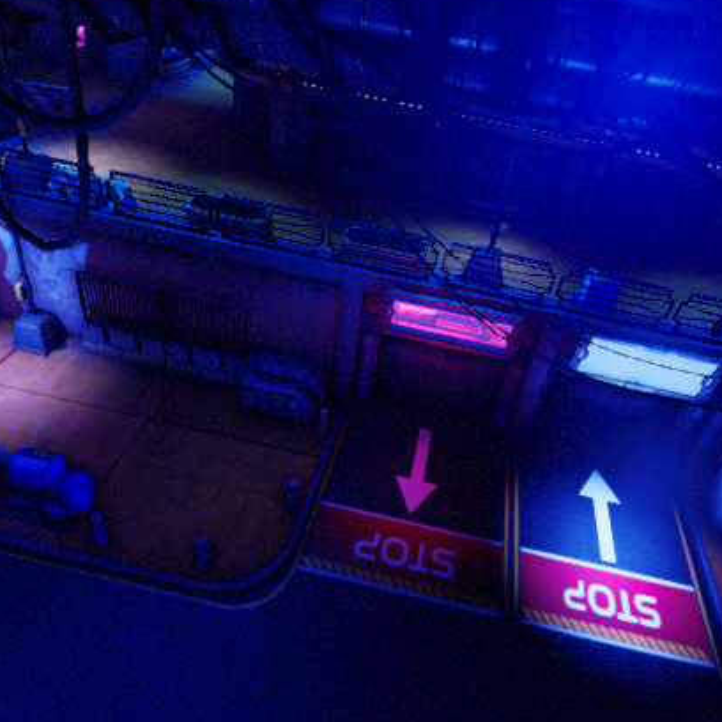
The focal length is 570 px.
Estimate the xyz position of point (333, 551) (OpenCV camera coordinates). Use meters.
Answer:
(-0.54, 4.34, 14.20)

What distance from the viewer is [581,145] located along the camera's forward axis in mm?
16274

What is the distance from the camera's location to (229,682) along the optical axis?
1206 centimetres

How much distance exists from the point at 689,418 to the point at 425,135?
38.6 ft

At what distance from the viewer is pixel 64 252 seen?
665 inches

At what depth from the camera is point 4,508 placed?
14.2 meters

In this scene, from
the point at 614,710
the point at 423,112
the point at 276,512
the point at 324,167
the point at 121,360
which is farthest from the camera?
the point at 324,167

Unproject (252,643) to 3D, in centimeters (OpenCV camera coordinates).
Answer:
(-208, 554, 1259)

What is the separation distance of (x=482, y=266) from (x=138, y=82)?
12.0 metres

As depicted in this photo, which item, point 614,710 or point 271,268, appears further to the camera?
point 271,268

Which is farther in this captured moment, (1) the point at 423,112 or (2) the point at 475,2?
(1) the point at 423,112

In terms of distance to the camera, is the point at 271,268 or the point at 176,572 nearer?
the point at 176,572

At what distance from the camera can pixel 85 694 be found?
38.7 feet

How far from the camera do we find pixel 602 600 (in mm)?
13706

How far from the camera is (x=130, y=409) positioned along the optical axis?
16728 millimetres

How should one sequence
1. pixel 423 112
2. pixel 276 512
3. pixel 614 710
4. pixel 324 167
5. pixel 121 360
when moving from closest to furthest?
pixel 614 710 < pixel 276 512 < pixel 423 112 < pixel 121 360 < pixel 324 167

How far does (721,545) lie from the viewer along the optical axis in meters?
14.8

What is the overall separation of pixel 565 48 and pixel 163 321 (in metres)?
14.7

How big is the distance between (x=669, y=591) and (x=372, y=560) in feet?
23.9

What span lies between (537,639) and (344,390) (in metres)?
8.07

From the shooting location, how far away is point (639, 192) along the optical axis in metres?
17.6

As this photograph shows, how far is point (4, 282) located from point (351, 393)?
11.0m

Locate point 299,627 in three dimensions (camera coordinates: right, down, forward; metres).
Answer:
(-1.17, 5.41, 12.88)
